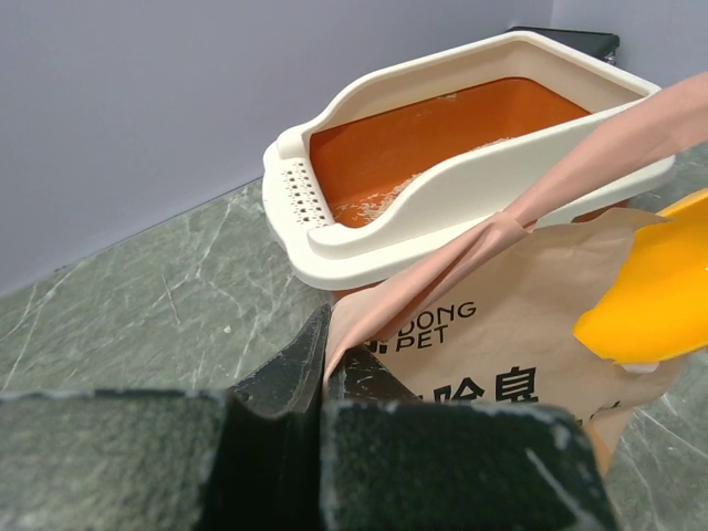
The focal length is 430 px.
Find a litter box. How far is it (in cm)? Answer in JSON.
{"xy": [428, 144], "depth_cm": 60.4}
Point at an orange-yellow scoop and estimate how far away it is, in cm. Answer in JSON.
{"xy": [649, 320], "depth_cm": 17.0}
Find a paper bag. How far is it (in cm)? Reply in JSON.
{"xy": [472, 323], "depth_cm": 14.8}
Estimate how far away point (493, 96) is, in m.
0.587
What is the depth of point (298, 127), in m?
0.540
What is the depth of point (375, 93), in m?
0.532
